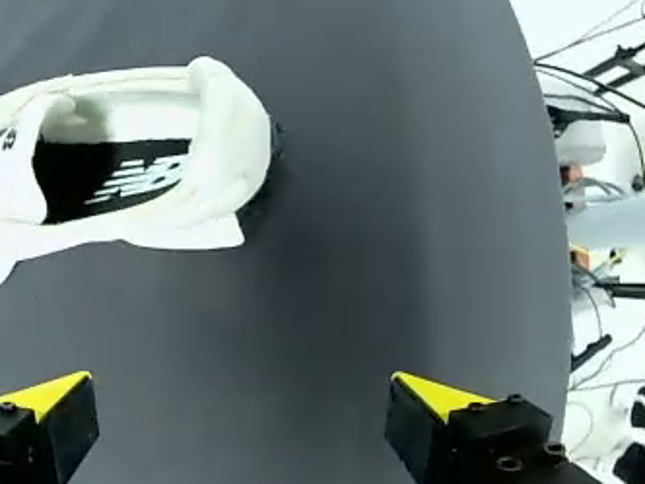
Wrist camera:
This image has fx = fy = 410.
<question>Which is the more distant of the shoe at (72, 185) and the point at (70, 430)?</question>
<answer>shoe at (72, 185)</answer>
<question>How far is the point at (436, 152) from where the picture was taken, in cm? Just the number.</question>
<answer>28.1</answer>
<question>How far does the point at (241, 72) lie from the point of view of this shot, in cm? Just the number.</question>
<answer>25.3</answer>
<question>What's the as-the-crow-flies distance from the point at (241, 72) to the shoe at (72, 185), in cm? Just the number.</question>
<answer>13.4</answer>
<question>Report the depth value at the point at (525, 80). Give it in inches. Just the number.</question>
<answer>12.1</answer>
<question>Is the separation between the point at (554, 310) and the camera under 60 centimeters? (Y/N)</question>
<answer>Y</answer>
